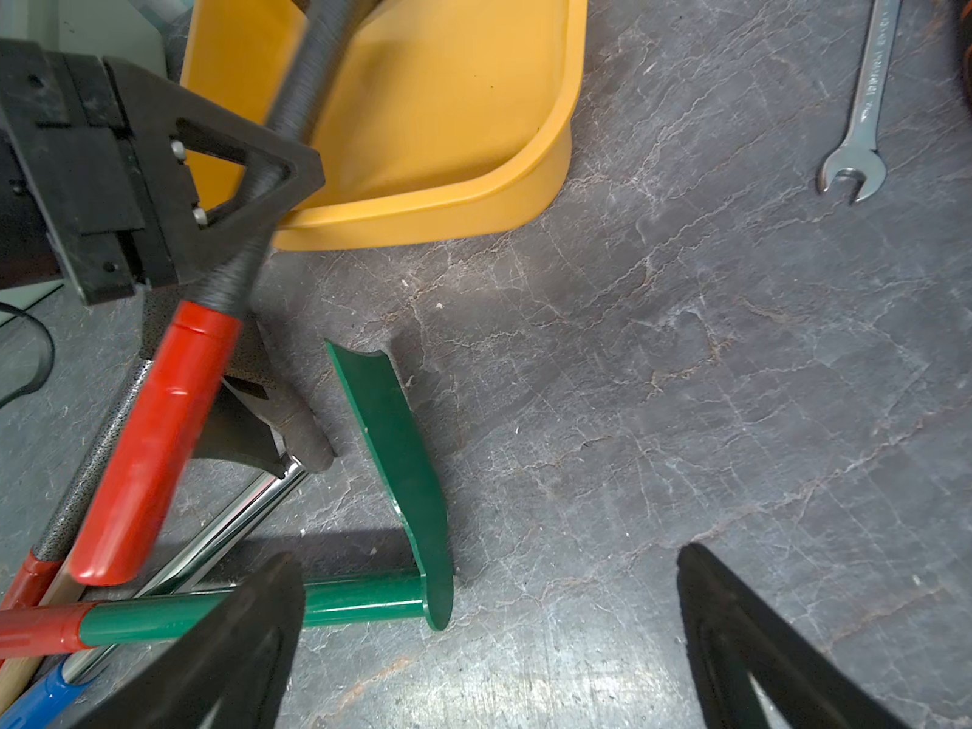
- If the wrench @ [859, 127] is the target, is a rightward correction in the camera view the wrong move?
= no
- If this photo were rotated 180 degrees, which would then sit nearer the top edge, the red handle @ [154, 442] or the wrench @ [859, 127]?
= the red handle
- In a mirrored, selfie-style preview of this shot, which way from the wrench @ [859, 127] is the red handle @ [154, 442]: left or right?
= right
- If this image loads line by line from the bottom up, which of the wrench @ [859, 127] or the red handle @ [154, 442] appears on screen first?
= the red handle
